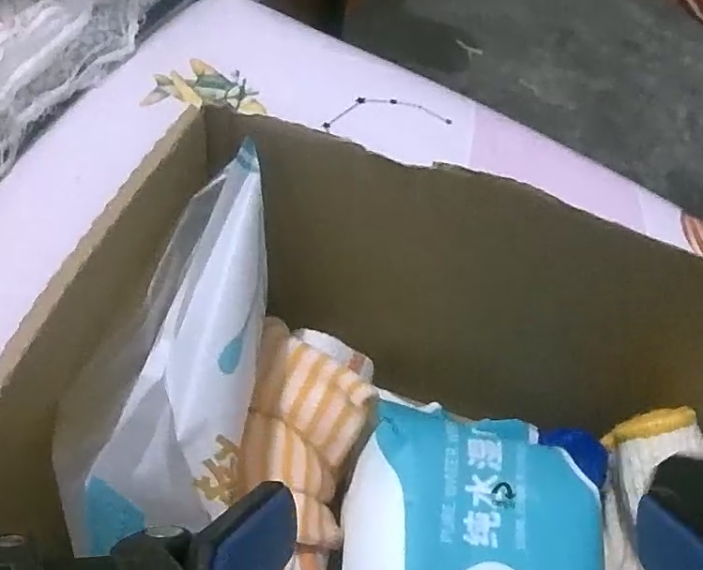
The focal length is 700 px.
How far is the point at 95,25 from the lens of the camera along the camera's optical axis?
36.4 cm

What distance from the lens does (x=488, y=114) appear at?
1.200 ft

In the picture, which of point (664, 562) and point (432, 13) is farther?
point (432, 13)

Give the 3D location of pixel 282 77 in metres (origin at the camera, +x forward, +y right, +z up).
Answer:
(0.364, -0.039, 0.110)

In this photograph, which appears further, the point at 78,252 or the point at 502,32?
the point at 502,32

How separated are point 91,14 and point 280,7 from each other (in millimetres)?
640

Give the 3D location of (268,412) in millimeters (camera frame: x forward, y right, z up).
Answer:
(203, -25, -37)

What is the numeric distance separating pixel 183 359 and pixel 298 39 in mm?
269

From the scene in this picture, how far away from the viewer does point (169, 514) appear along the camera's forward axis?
14.6 centimetres

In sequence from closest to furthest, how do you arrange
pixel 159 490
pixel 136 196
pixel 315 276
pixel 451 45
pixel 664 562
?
1. pixel 664 562
2. pixel 159 490
3. pixel 136 196
4. pixel 315 276
5. pixel 451 45

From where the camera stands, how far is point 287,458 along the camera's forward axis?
197 millimetres

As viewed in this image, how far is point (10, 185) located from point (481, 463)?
25.8 centimetres

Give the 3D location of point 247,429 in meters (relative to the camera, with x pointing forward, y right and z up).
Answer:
(0.199, -0.031, -0.041)

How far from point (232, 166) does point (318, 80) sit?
196 millimetres

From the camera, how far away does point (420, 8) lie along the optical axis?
51.49 inches

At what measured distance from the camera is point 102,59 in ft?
1.20

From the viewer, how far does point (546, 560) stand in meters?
0.17

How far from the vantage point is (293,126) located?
0.19 meters

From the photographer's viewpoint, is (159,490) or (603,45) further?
(603,45)

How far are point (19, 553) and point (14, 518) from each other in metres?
0.06

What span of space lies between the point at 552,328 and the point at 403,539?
0.08 m

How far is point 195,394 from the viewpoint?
16.9cm

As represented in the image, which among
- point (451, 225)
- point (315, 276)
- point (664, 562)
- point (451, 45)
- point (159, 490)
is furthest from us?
point (451, 45)
